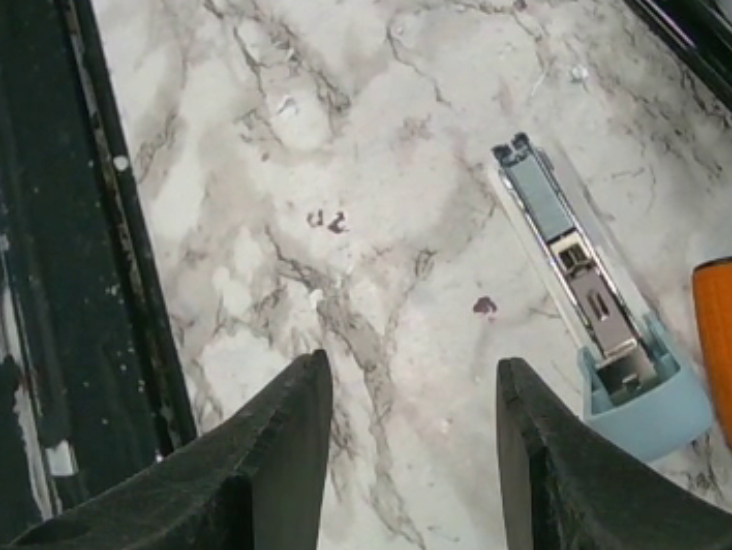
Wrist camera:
Q1. how far in front of the tool tip is the orange-handled screwdriver, along the approach
Use m. Number only.
A1. 0.089

Q2. Is the target, the orange-handled screwdriver, left or right of where the fingers are?
A2. right

